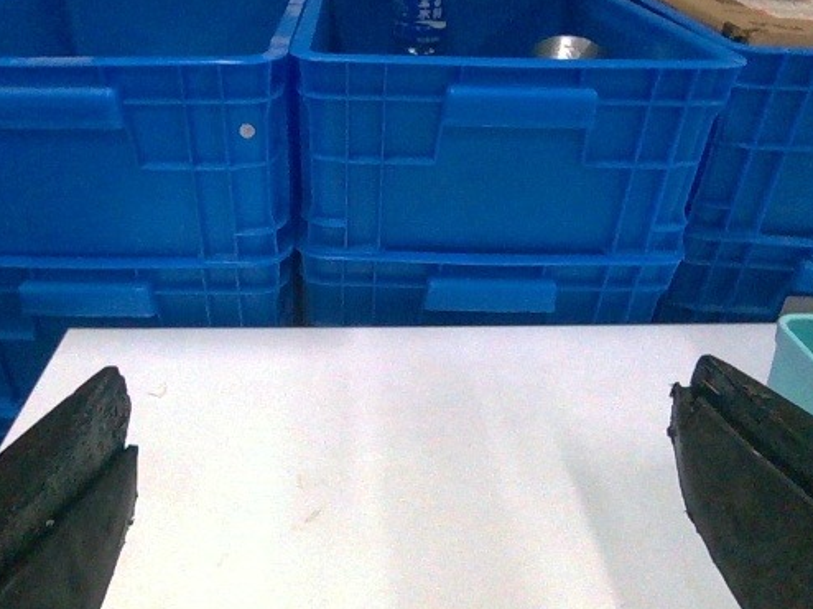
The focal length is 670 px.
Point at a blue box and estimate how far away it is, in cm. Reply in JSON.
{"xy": [479, 145], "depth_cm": 47.7}
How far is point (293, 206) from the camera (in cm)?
52.7
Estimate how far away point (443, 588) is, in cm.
33.8
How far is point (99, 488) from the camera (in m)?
0.089
